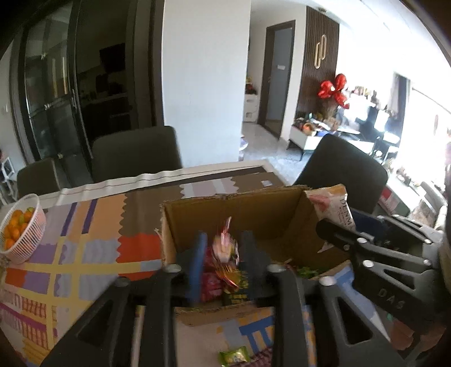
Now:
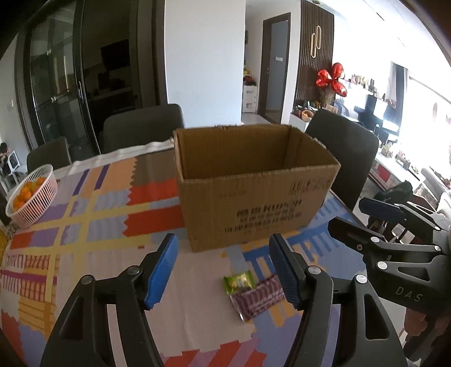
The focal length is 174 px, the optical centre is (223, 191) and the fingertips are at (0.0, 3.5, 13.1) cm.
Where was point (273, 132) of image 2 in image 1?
[280, 197]
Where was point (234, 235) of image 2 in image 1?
[231, 308]
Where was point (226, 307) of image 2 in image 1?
out of view
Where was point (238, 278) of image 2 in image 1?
[233, 354]
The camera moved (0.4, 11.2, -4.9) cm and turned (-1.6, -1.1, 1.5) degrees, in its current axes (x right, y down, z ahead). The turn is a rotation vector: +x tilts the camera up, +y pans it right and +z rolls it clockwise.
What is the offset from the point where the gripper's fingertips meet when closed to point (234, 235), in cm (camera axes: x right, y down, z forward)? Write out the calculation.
Match in image 1: (231, 308)
Lens distortion: too large to triangulate
Depth ≈ 25.8 cm
Right of the camera ≈ 1.8 cm
Down from the camera ≈ 6.5 cm
From the fingertips = (right, down, depth) - fingertips = (1.8, 6.5, 25.8) - (0.0, 3.5, 13.1) = (1.8, 3.0, 12.7) cm
Between the fingers? no
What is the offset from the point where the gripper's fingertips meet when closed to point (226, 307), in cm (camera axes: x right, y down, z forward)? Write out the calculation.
Match in image 1: out of view, so can't triangulate
Depth ≈ 20.4 cm
Right of the camera ≈ 0.5 cm
Down from the camera ≈ 16.2 cm
From the fingertips = (right, down, depth) - fingertips = (0.5, 16.2, 20.4) - (0.0, 3.5, 13.1) = (0.5, 12.7, 7.3) cm
Between the fingers? no
